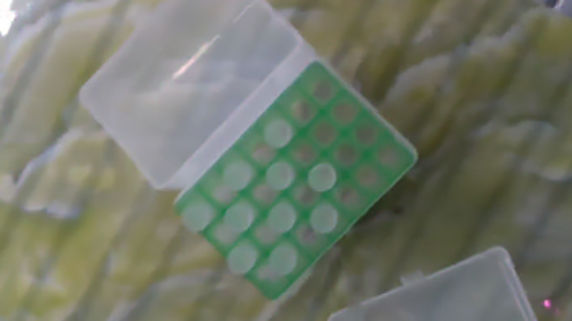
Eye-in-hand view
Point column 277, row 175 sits 16.6 in from the camera.
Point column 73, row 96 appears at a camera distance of 22.6 in.
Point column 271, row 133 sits 16.6 in from the camera.
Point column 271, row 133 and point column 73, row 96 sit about 8.6 in from each other.
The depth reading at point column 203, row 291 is 22.8 in.
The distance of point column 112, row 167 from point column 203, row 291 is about 4.6 in.
